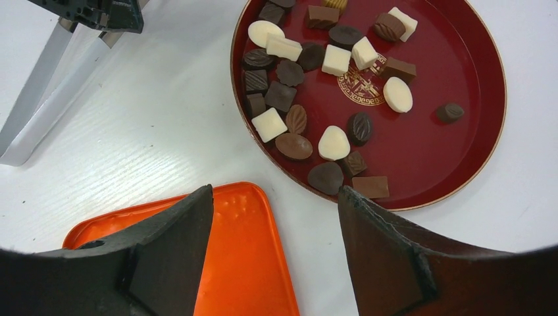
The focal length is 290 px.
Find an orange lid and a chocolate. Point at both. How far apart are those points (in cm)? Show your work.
Orange lid: pixel (245, 284), depth ≈ 26.2 cm
Chocolate: pixel (326, 177), depth ≈ 27.2 cm
Offset in the image plane ≈ 12.5 cm
Depth offset = 27.2 − 26.2 = 1.0 cm
Straight-line distance = √(offset in the image plane² + depth offset²) = √(12.5² + 1.0²) = 12.5 cm
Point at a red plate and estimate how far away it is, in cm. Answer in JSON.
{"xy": [431, 155], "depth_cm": 30.8}
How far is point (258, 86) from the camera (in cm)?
28.7
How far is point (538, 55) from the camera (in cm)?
36.0
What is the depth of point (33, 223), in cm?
25.7
